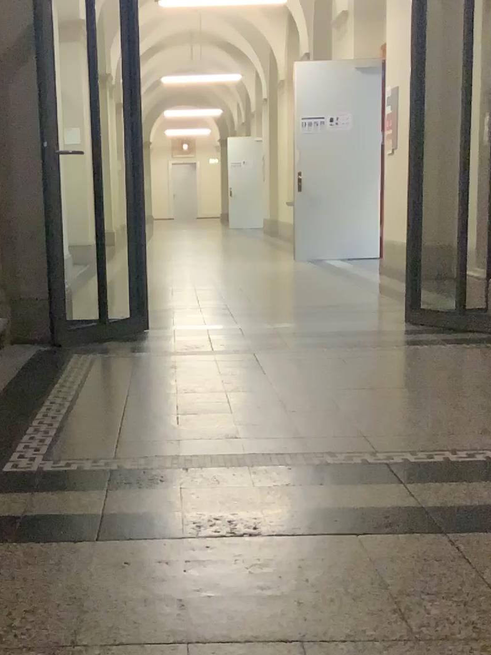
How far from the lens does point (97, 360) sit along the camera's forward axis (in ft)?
15.7

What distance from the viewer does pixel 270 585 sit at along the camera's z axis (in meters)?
2.01

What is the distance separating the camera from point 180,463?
116 inches

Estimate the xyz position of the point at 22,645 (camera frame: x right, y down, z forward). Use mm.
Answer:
(-394, 563, 1717)

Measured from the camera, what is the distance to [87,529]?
2357 millimetres

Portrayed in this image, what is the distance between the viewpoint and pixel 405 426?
11.1 ft

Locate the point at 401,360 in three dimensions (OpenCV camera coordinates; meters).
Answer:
(0.71, 0.15, 4.63)

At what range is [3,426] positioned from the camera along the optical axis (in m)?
3.42

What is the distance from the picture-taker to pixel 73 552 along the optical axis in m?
2.20

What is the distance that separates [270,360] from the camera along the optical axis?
465 centimetres

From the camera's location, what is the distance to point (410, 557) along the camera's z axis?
216 centimetres
